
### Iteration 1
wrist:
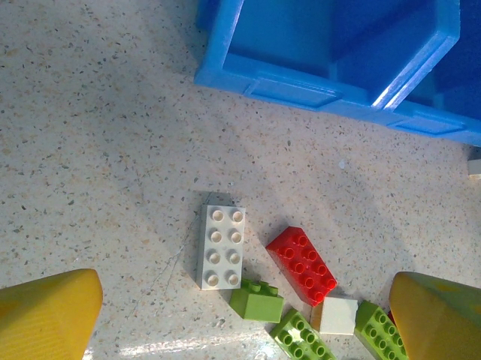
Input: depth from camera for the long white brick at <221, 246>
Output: ~8.8 inches
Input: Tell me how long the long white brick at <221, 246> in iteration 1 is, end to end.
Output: ~2.5 inches

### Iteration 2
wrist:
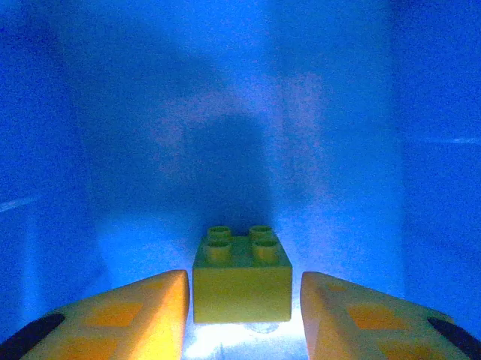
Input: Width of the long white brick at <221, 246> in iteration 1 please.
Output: ~1.4 inches
